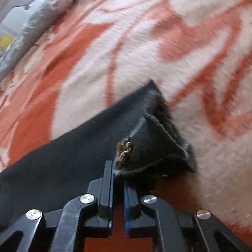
Measured from the camera, the farther of the spot at (177,129) and the spot at (237,127) is the spot at (177,129).
The spot at (134,245) is at a depth of 13.2 cm.
In camera coordinates, the spot at (29,46) has a depth of 85.8 cm.
distance from the spot at (131,13) to the spot at (134,245) is roughly 39.9 cm
From the lens, the spot at (165,180) is about 14.1 cm away.
The spot at (194,86) and the spot at (131,13) differ in depth, and the closer of them is the spot at (194,86).
